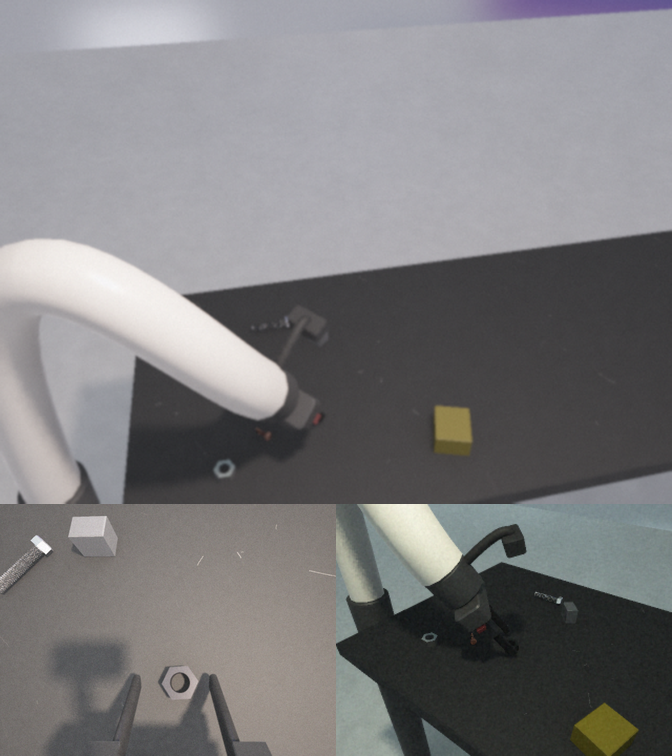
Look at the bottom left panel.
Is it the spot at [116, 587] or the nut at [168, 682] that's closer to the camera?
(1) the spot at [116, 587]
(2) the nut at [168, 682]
(2) the nut at [168, 682]
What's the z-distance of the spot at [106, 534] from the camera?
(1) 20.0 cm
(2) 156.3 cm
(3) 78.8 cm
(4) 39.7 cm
(1) 20.0 cm
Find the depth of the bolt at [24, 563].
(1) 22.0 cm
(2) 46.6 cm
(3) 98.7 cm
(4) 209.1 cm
(1) 22.0 cm
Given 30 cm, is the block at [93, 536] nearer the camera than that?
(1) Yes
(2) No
(1) Yes
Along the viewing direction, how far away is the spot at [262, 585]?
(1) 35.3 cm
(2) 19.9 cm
(2) 19.9 cm
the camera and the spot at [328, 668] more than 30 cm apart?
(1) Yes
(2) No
(2) No
